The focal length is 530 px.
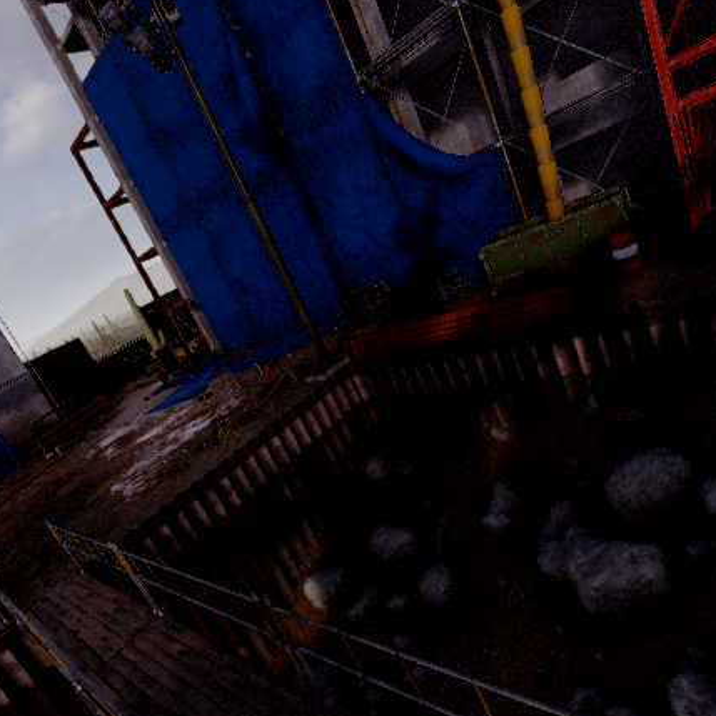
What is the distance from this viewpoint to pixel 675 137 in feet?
43.8

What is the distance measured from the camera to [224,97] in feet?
75.9

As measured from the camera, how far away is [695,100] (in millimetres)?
13775

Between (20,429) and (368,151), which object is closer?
(368,151)

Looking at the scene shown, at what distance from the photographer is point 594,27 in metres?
20.4

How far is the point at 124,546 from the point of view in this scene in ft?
37.5

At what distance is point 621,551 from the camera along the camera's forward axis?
852 centimetres

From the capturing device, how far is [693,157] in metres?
15.0

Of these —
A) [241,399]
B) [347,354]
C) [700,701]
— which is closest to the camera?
[700,701]

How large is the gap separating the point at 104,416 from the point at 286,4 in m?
23.4

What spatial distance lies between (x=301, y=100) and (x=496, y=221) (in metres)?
8.84

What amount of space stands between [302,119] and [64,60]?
20283 mm

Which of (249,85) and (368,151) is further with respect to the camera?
(249,85)

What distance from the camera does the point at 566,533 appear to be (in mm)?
10353

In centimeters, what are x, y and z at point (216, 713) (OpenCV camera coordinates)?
(-157, 394, 537)

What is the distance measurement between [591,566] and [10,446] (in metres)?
29.9

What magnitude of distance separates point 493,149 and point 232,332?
18.2 meters

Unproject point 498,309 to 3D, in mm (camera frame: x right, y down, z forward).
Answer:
(3340, -1086, 13570)

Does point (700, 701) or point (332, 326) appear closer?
point (700, 701)

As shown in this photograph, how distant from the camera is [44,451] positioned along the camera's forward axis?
87.9ft

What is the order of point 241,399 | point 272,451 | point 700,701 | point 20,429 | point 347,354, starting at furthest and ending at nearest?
point 20,429 → point 241,399 → point 347,354 → point 272,451 → point 700,701

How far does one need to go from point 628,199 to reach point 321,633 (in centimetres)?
1397

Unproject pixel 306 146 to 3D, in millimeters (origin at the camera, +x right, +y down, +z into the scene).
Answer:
(-2153, -8208, 22111)
